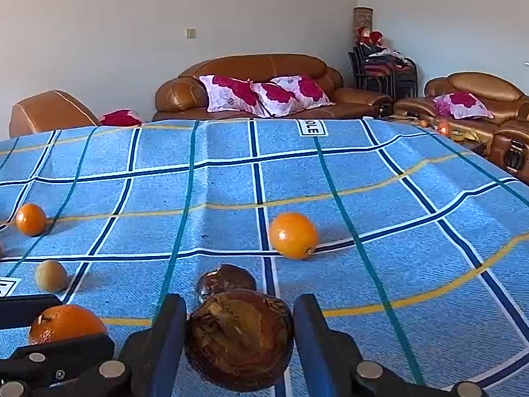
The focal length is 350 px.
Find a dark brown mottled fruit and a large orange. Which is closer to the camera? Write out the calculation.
Dark brown mottled fruit: at (240, 333), depth: about 11.0 cm
Large orange: at (293, 236), depth: about 26.2 cm
Depths: 11.0 < 26.2
Closer to the camera: dark brown mottled fruit
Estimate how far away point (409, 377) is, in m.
0.158
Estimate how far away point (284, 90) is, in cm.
270.8
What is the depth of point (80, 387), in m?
0.066
